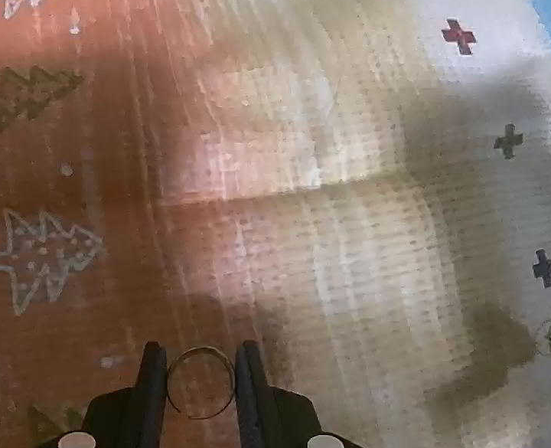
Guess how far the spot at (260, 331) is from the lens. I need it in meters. Roughly 0.144 metres.
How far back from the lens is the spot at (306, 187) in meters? Roughly 0.162 metres.
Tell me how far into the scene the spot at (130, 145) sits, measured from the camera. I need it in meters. Roughly 0.152 metres.
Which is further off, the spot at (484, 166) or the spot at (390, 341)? The spot at (484, 166).
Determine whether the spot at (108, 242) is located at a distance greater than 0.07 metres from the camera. Yes.
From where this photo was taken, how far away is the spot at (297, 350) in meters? Roughly 0.145 metres.
